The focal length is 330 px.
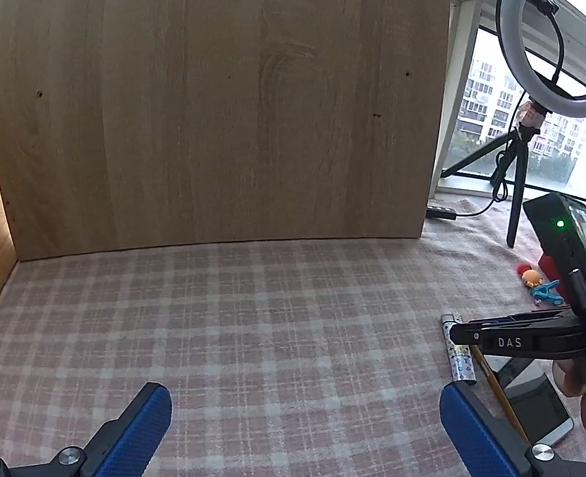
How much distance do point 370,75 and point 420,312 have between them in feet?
0.845

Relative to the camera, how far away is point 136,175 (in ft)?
1.071

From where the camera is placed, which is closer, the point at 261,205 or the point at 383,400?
the point at 383,400

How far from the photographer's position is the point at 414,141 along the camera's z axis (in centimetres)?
35.5

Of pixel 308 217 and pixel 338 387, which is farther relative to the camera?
pixel 308 217

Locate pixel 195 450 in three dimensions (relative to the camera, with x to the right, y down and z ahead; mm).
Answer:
(-72, 147, 188)

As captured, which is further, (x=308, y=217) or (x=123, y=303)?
(x=308, y=217)

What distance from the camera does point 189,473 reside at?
173mm

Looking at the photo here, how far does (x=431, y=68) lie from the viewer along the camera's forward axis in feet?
1.059

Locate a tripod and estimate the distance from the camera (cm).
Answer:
[521,160], 39.9 cm

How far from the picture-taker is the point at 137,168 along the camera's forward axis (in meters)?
0.323

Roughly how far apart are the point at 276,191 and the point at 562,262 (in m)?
0.286

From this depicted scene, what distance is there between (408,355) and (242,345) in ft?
0.485

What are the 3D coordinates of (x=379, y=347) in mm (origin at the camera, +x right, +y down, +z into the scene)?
(77, 96, 272)

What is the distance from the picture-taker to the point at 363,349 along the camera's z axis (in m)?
0.270

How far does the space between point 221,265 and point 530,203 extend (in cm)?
29.6

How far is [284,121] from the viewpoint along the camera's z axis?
12.96 inches

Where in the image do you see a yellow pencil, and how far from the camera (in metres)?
[503,396], 0.219 metres

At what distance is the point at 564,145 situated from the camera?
535 millimetres

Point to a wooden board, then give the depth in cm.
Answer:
[216, 88], 30.3 cm
